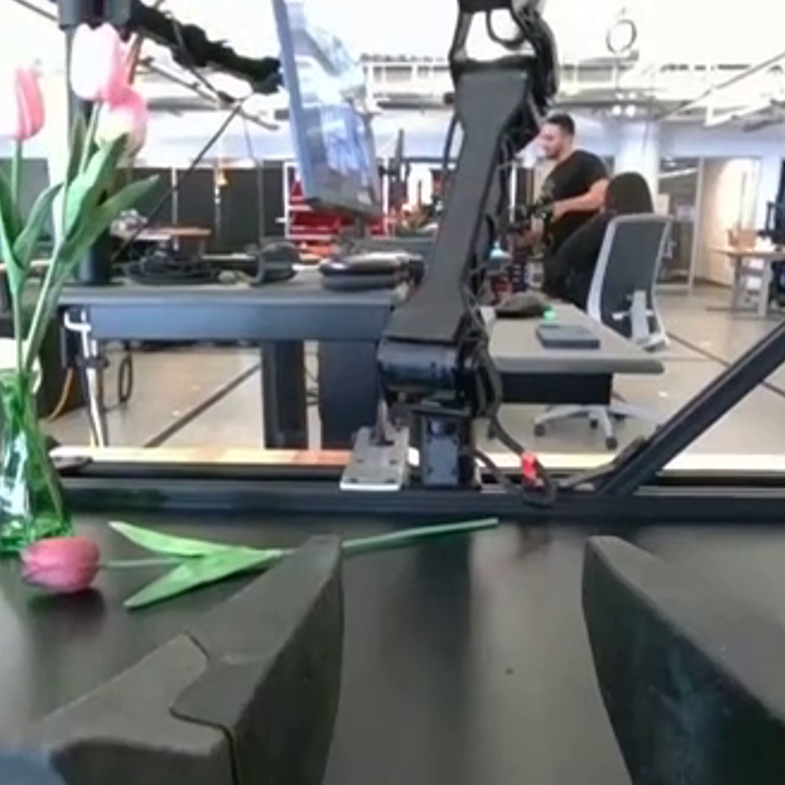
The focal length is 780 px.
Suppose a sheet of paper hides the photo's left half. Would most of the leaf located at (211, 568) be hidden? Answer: yes
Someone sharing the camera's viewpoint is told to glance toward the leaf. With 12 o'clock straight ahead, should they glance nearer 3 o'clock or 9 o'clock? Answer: 9 o'clock
